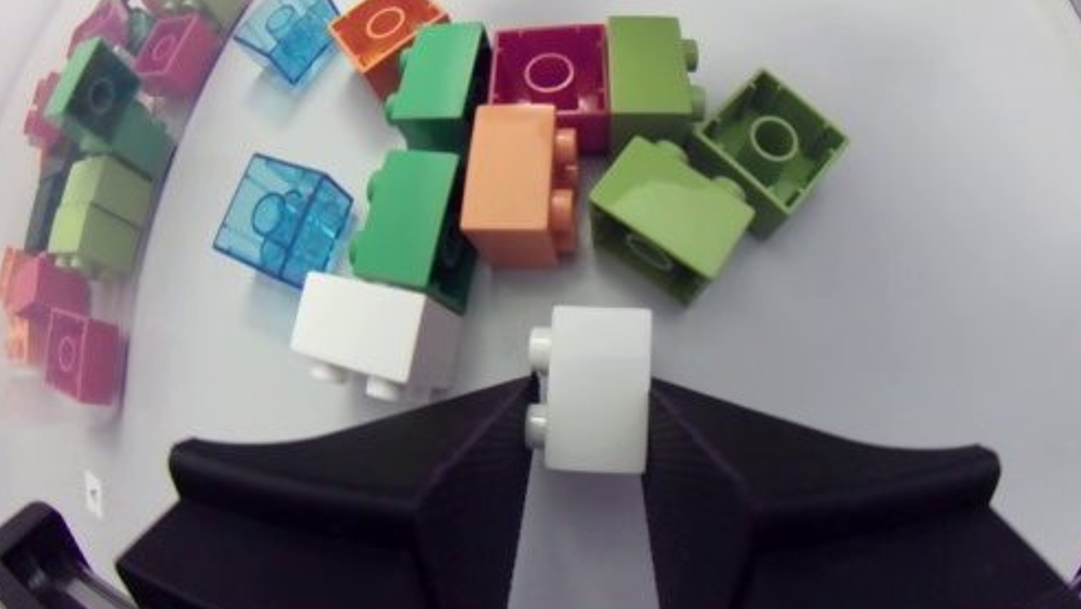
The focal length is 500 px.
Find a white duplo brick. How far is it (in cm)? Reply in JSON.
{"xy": [603, 363], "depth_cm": 9.2}
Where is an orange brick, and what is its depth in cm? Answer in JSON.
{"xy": [517, 183], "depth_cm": 10.7}
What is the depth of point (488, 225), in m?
0.10
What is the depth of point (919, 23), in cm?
15.7
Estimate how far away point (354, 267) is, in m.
0.10
